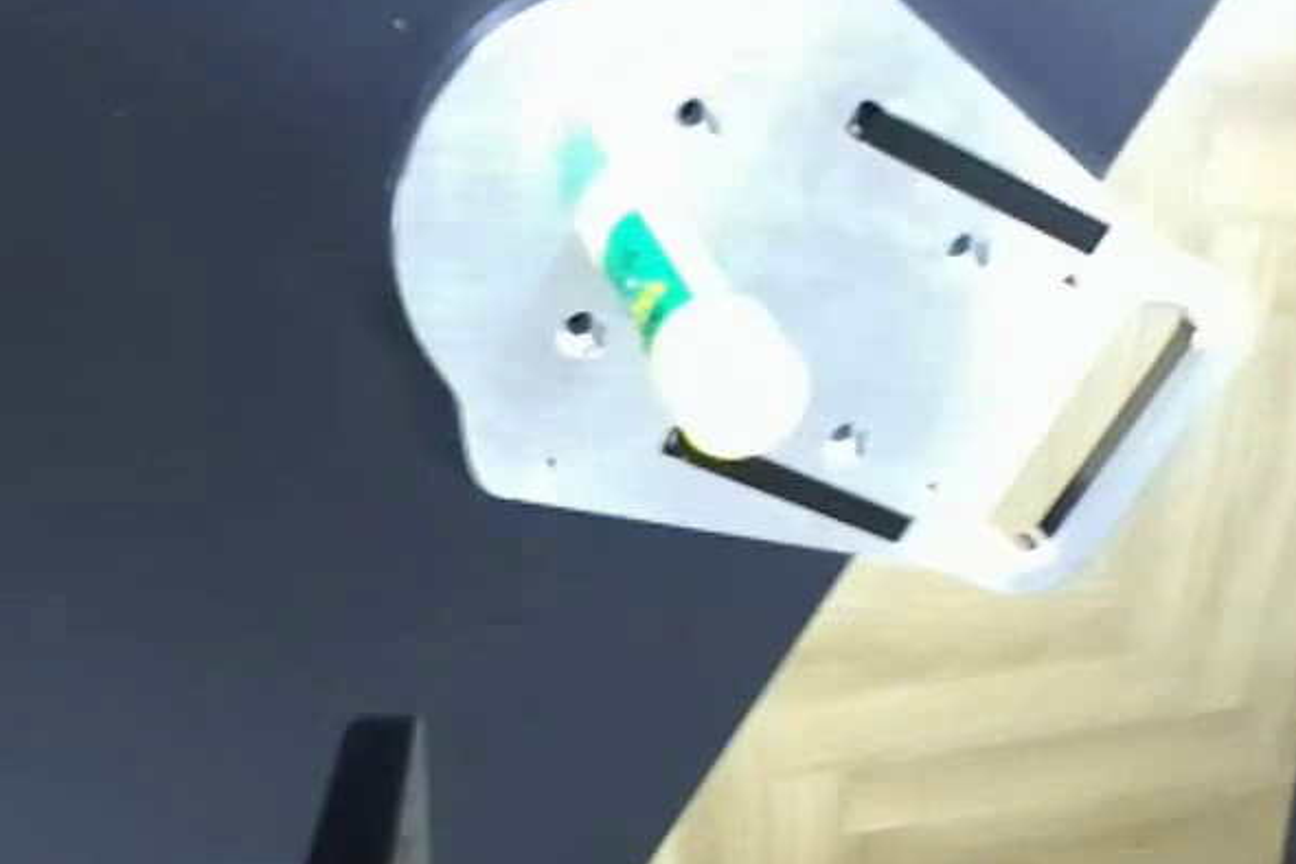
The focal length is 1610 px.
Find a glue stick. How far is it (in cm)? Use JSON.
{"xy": [648, 270], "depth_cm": 41.8}
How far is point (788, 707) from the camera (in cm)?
158.7
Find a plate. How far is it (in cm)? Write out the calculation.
Location: (832, 218)
Edges: (595, 512), (975, 67)
Apparent size = √((975 − 595)² + (512 − 67)²) = 585 px
Physical size ≈ 17.6 cm
Distance from the camera = focal length × physical size ÷ apparent size = 1610 × 17.6 ÷ 585 = 48.4 cm
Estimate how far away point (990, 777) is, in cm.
169.6
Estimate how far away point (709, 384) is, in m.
0.378
